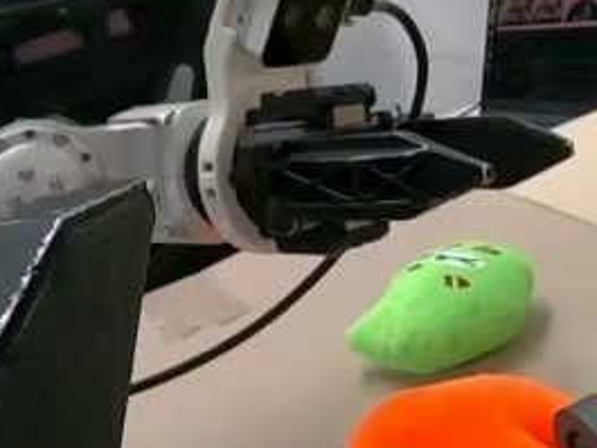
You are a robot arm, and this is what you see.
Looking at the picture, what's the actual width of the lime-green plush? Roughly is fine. 6 cm
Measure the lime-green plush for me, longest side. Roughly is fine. 11 cm
